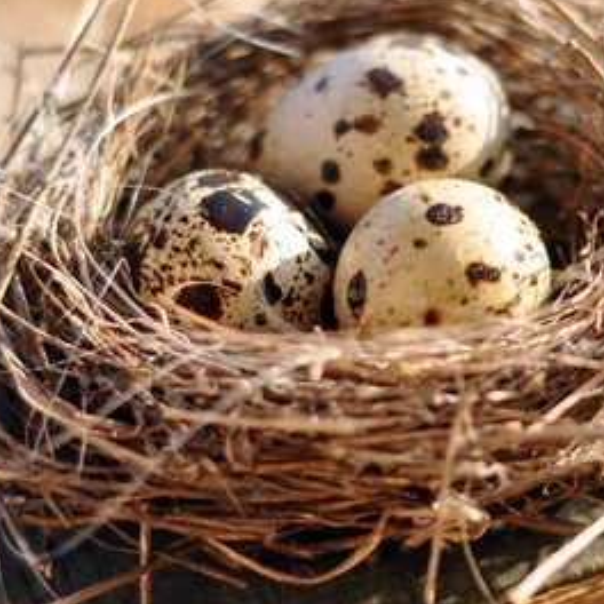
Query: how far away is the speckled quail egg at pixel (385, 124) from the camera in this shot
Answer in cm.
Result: Somewhere near 28.7 centimetres.
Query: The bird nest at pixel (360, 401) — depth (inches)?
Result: Looks like 9.9 inches.
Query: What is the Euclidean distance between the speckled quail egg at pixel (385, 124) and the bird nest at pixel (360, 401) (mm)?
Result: It's about 49 millimetres.
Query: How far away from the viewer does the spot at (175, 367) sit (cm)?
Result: 25.2 centimetres or so.
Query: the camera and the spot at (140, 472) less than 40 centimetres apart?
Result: Yes.
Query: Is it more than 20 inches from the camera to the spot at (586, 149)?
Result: No.
